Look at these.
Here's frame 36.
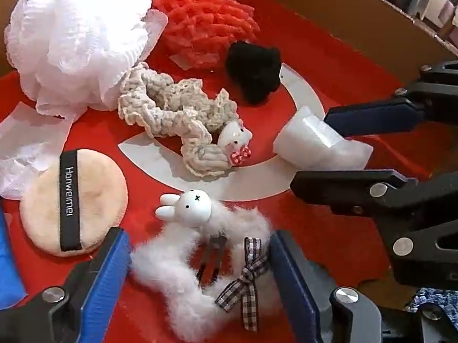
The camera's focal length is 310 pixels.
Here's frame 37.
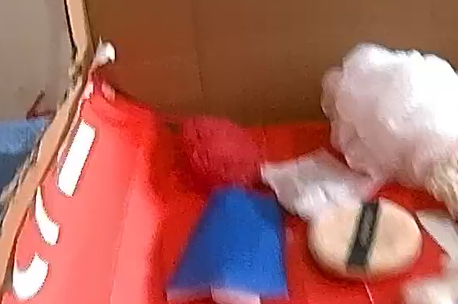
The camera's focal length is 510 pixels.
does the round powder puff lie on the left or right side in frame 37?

right

